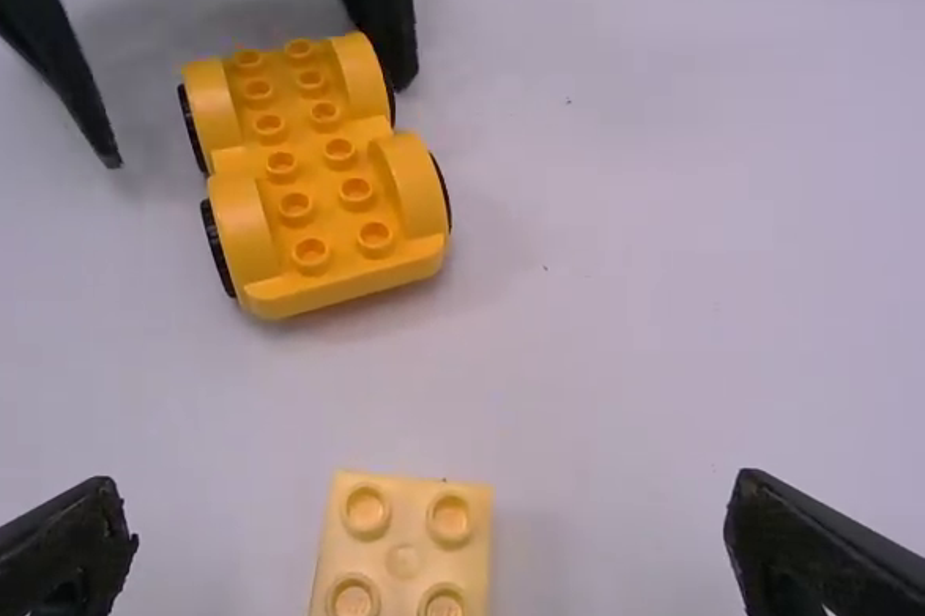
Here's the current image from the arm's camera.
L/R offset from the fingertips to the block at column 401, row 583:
0.2 in left
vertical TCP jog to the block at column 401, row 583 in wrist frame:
0.9 in down
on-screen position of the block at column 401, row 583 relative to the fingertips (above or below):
below
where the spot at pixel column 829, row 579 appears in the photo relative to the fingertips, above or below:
below
